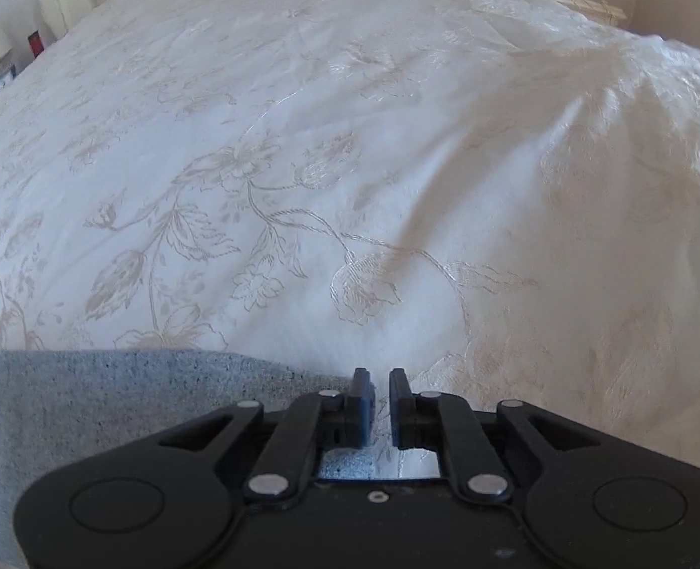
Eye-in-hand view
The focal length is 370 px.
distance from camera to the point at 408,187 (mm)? 226 mm
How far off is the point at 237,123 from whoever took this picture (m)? 0.303 m
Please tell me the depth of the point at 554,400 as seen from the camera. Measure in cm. 13.5 cm
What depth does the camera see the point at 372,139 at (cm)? 26.1 cm
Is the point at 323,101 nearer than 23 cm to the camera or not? no
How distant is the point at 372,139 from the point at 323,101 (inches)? 3.3 in
